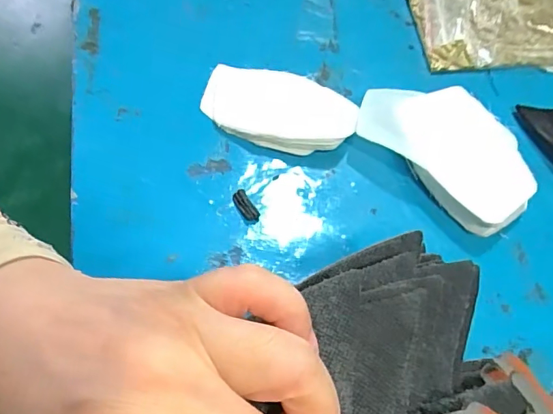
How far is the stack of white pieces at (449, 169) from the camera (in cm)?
28.9
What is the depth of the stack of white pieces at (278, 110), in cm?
31.0
